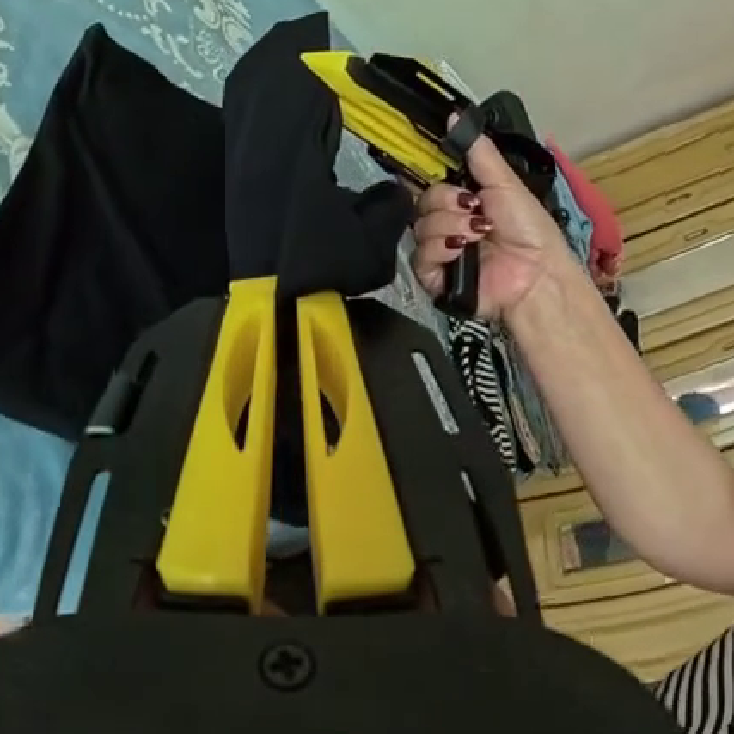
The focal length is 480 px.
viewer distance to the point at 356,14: 129.3 centimeters
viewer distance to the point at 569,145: 220.5 centimeters
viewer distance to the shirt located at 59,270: 32.2 centimeters
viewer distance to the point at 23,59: 32.8 centimeters
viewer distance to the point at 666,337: 206.0 centimeters
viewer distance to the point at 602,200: 179.0 centimeters
